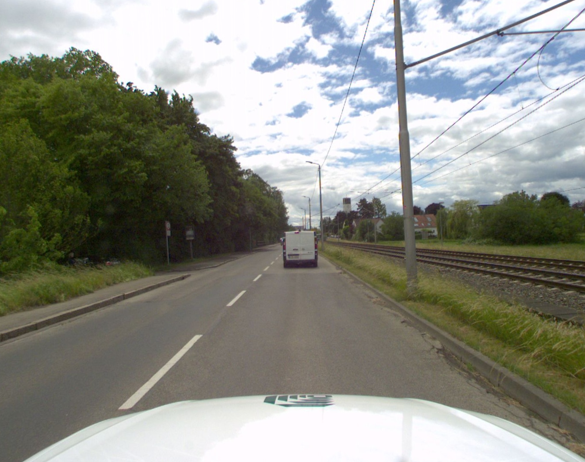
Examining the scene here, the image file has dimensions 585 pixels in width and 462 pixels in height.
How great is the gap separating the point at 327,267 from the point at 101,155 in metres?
13.3

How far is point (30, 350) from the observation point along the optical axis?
6.61 metres

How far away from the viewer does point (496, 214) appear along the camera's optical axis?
6495cm

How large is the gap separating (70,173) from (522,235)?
63822mm

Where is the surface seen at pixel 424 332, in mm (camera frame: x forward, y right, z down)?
(6617, 2105, 1601)

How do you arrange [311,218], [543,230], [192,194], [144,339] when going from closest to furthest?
[144,339] < [192,194] < [543,230] < [311,218]

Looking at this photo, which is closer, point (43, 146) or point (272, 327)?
point (272, 327)

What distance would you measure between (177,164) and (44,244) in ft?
34.7

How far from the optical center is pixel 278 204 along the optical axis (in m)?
65.4

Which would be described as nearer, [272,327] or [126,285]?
[272,327]

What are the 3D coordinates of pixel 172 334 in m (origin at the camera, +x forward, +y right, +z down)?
(6.97, -2.01, 1.71)

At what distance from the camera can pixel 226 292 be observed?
493 inches

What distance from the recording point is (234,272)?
69.0ft

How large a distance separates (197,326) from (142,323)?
148 cm

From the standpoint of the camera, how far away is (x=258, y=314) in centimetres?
865

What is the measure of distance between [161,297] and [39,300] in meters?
3.21

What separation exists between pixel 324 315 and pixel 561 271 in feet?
36.0

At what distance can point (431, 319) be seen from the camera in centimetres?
706

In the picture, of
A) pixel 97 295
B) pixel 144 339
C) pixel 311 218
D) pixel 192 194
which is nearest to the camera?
pixel 144 339

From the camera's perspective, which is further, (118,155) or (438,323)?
(118,155)

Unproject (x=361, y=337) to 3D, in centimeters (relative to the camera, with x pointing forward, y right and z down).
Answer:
(636, 105, 162)

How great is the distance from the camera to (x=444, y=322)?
21.7ft

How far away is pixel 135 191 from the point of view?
2482 centimetres
